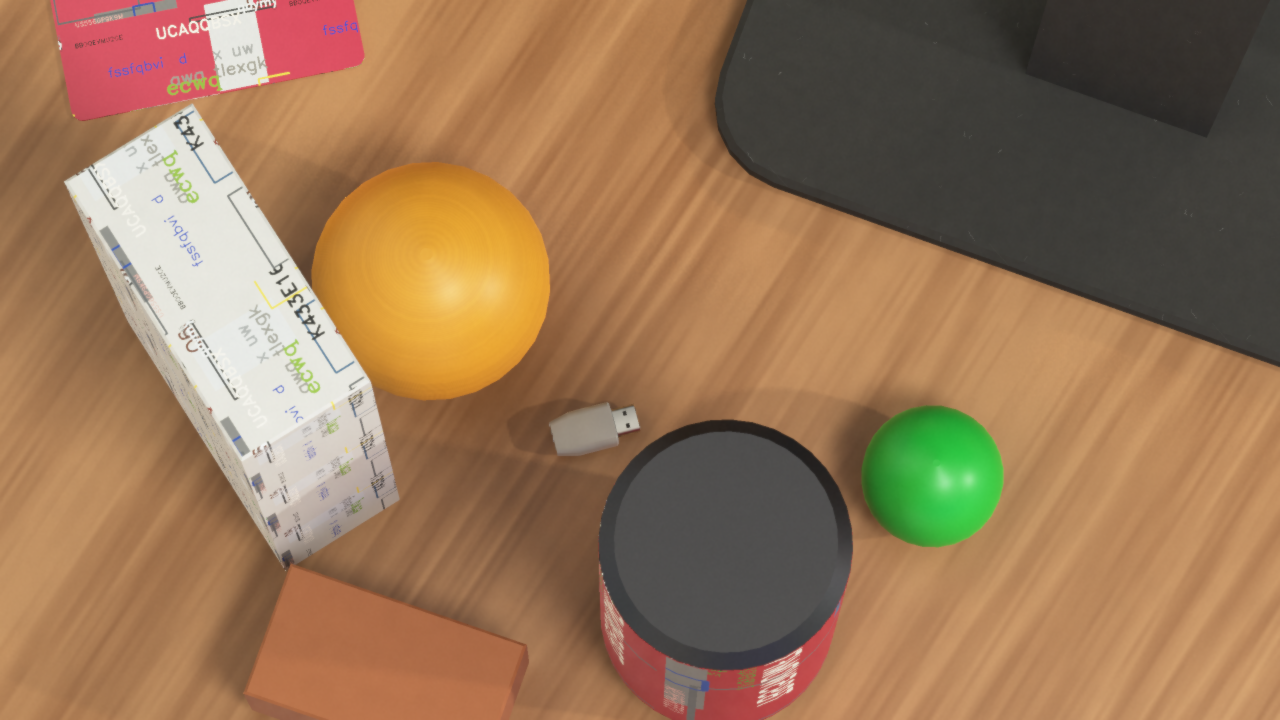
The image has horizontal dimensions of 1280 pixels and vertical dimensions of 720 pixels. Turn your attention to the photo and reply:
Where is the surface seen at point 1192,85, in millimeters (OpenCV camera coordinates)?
(153, -76, 1382)

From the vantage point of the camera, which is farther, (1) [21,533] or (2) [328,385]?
(1) [21,533]

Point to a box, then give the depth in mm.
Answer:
(238, 335), 1251 mm

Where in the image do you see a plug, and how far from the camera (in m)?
(593,428), 1.409 m

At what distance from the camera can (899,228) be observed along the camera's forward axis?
1423mm

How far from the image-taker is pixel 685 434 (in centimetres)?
129.4

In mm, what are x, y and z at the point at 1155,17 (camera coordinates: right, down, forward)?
(138, -92, 1334)

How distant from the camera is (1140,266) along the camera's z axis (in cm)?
141.7

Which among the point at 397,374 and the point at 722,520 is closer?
the point at 722,520

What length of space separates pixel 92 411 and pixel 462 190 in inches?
5.19

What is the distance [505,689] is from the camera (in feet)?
4.484

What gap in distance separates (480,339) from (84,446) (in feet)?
0.419

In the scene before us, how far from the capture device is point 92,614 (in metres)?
1.406

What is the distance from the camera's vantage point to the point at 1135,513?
1.413 metres

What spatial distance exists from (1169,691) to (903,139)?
174mm

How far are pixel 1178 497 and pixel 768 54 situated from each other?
17.3 centimetres

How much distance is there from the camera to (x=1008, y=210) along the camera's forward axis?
1421 mm

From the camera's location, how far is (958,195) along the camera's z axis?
1422mm
